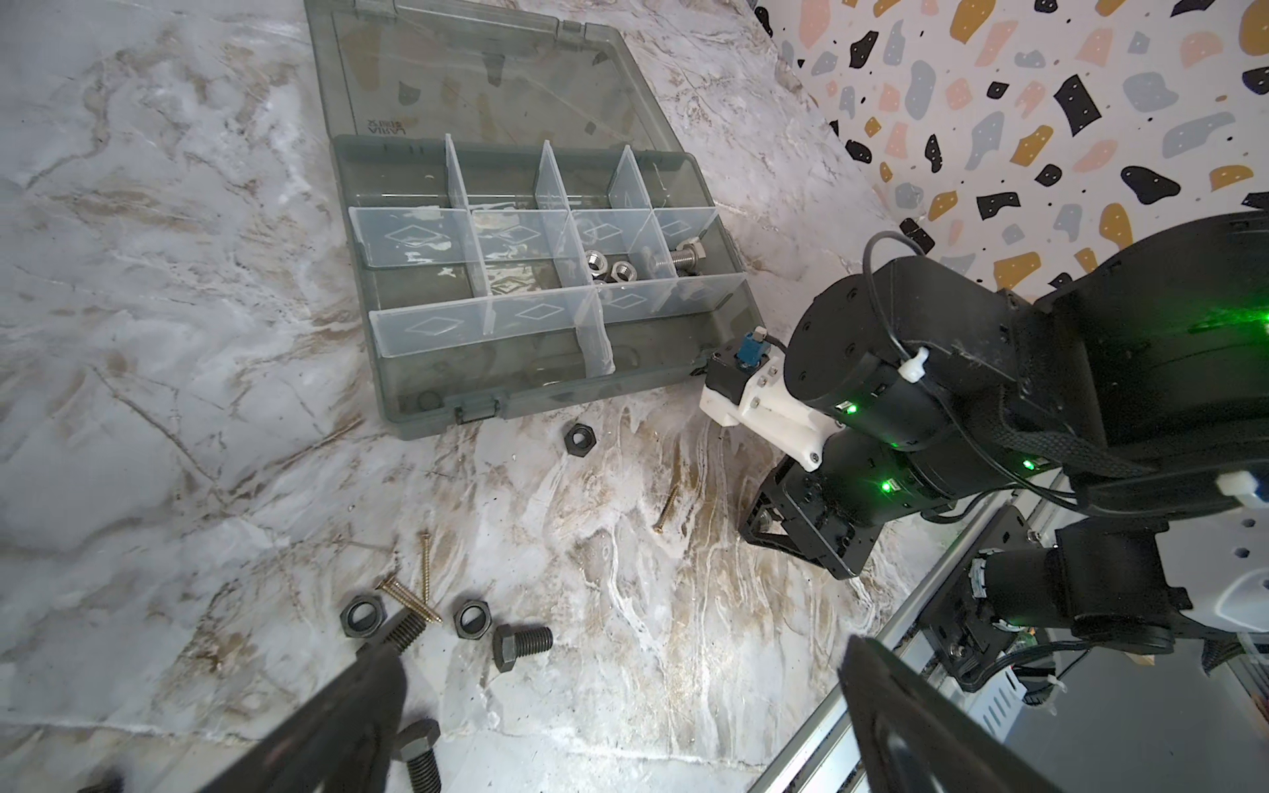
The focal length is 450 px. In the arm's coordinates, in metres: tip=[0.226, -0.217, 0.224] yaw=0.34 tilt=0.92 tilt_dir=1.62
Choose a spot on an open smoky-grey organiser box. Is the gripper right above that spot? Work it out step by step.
Open smoky-grey organiser box: at (440, 418)
Where the gripper would land: (506, 641)
Gap right in the picture ≈ -0.053 m
Gap up in the picture ≈ 0.116 m
Picture right, in the arm's axes = (cos(yaw), sin(yaw)) = (cos(0.34), sin(0.34)) = (0.943, 0.333)
Picture up, in the arm's axes = (-sin(yaw), cos(yaw)) = (-0.333, 0.943)
Move = gap right × picture right + gap up × picture up = -0.053 × (0.943, 0.333) + 0.116 × (-0.333, 0.943) = (-0.089, 0.092) m
New position = tip + move = (0.226, -0.217) + (-0.089, 0.092) = (0.137, -0.125) m
Distance to move = √((-0.089)² + 0.092²) = 0.128 m
Lined up (within 0.02 m)? 0.128 ≥ 0.02, so no
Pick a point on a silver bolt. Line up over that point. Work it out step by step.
Silver bolt: at (676, 258)
Where the gripper would land: (506, 641)
Gap right in the picture ≈ 0.117 m
Gap up in the picture ≈ 0.283 m
Picture right, in the arm's axes = (cos(yaw), sin(yaw)) = (cos(0.34), sin(0.34)) = (0.943, 0.333)
Picture up, in the arm's axes = (-sin(yaw), cos(yaw)) = (-0.333, 0.943)
Move = gap right × picture right + gap up × picture up = 0.117 × (0.943, 0.333) + 0.283 × (-0.333, 0.943) = (0.016, 0.306) m
New position = tip + move = (0.226, -0.217) + (0.016, 0.306) = (0.242, 0.089) m
Distance to move = √(0.016² + 0.306²) = 0.306 m
Lined up already (within 0.02 m)? 0.306 ≥ 0.02, so no
